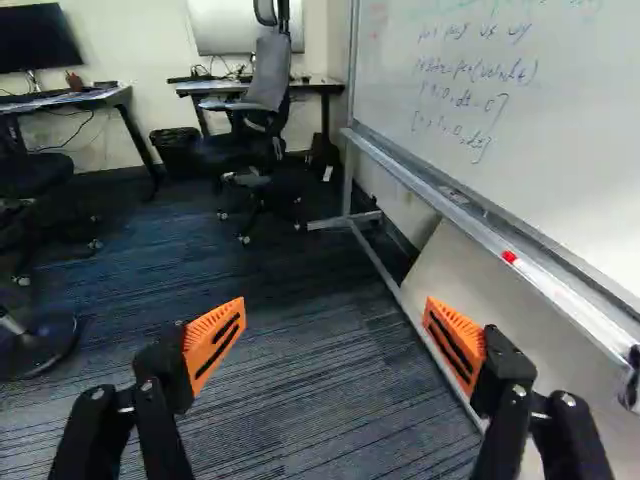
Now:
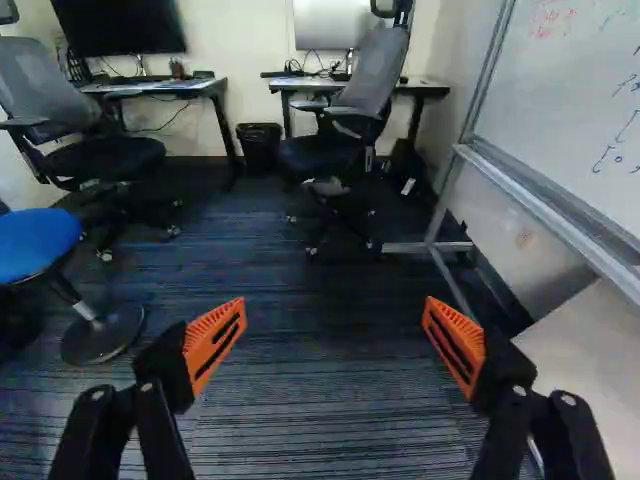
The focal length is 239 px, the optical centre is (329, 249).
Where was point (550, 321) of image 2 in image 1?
[426, 250]
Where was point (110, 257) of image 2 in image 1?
[28, 280]
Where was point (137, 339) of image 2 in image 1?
[74, 347]
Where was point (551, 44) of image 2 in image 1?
[381, 43]
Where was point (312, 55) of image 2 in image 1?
[218, 60]
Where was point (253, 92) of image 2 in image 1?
[162, 98]
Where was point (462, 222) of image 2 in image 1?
[372, 195]
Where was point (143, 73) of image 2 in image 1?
[37, 89]
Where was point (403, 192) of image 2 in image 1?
[324, 179]
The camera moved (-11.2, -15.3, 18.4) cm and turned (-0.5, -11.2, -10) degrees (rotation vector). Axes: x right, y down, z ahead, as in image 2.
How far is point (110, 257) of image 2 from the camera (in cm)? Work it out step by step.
In image 1: (28, 280)
Lens distortion: too large to triangulate
Depth ≈ 138.2 cm
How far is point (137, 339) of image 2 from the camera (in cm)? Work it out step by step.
In image 1: (74, 347)
Lens distortion: too large to triangulate
Depth ≈ 103.3 cm
